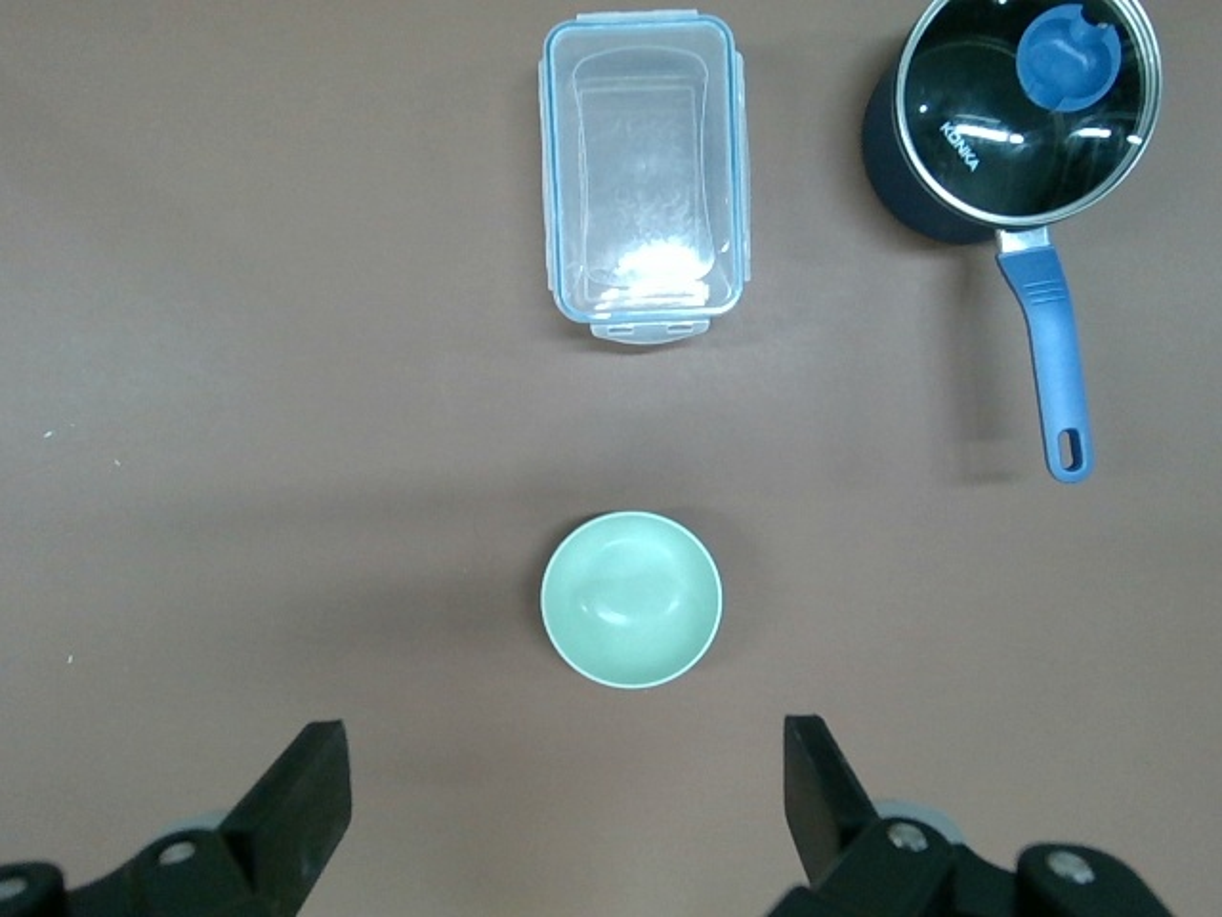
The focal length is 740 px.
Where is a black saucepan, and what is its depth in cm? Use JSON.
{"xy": [1011, 119], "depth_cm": 47.5}
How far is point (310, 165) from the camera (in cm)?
56.8
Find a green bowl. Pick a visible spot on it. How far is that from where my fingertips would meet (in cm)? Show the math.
Where the fingertips would meet: at (567, 730), depth ≈ 16.4 cm
Green bowl: at (632, 598), depth ≈ 58.5 cm
Forward = object depth − fingertip depth = 58.5 − 16.4 = 42.1 cm
Right of the fingertips ≈ 2.4 cm
Down from the fingertips ≈ 4.9 cm
Total distance = √(forward² + right² + down²) = √(42.1² + 2.4² + 4.9²) = 42.5 cm
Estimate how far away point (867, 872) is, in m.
0.10
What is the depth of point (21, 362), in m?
0.58
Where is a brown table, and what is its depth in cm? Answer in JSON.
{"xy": [268, 383], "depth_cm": 58.5}
